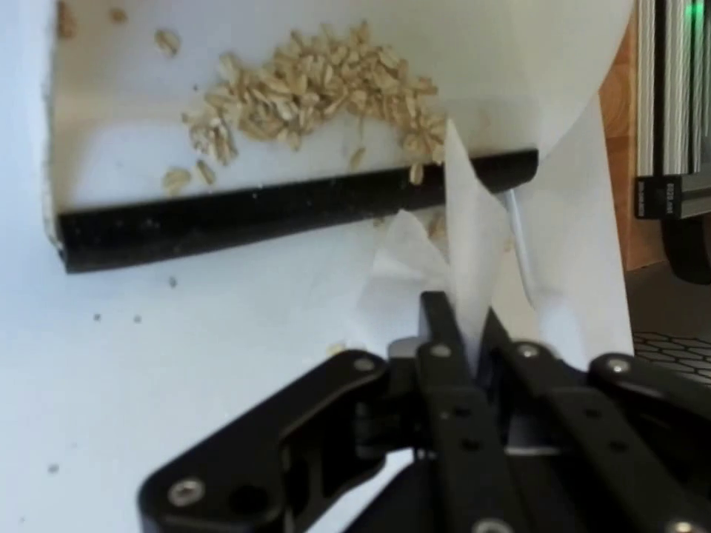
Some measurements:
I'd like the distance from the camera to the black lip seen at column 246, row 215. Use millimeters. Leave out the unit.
157
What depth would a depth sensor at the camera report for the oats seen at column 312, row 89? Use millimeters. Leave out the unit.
169
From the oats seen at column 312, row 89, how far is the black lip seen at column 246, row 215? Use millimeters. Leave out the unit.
46
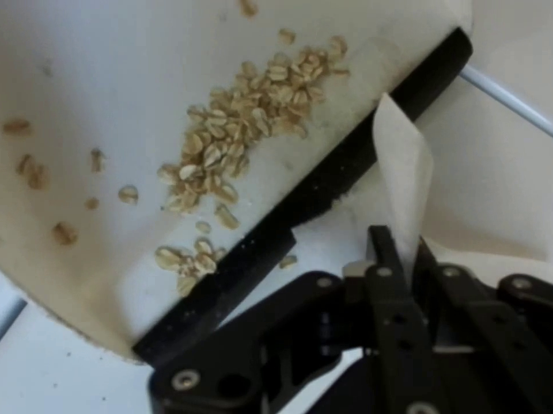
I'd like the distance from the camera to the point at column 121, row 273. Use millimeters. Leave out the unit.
162
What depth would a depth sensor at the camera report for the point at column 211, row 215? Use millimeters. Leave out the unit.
167
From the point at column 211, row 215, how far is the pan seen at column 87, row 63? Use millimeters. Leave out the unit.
79
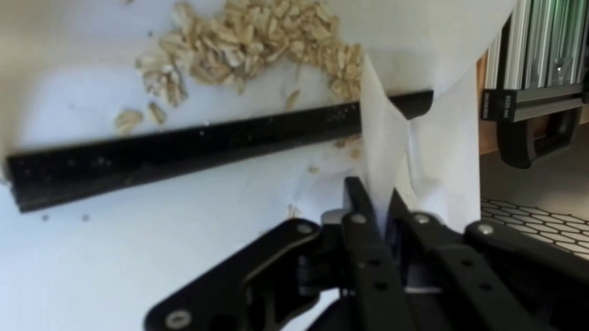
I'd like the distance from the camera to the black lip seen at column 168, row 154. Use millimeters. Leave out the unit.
125
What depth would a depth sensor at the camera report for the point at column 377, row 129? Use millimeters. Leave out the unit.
160
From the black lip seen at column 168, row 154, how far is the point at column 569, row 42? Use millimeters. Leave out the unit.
598
